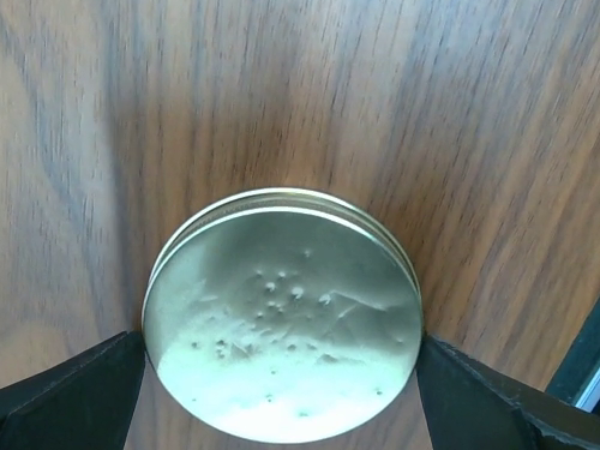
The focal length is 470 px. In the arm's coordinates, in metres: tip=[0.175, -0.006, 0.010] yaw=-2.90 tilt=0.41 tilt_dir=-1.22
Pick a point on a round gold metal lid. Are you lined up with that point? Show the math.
Round gold metal lid: at (282, 316)
Going straight down, the gripper lands at: (279, 343)
Gap right in the picture ≈ 0.002 m
Gap up in the picture ≈ 0.019 m
Picture right, in the arm's axes = (cos(yaw), sin(yaw)) = (cos(-2.90), sin(-2.90)) = (-0.971, -0.239)
Picture up, in the arm's axes = (-sin(yaw), cos(yaw)) = (0.239, -0.971)
Move = gap right × picture right + gap up × picture up = 0.002 × (-0.971, -0.239) + 0.019 × (0.239, -0.971) = (0.003, -0.019) m
Target = tip + move = (0.175, -0.006) + (0.003, -0.019) = (0.178, -0.025) m
Length of the move = √(0.003² + (-0.019)²) = 0.019 m
Lined up (within 0.02 m)? 0.019 < 0.02, so yes
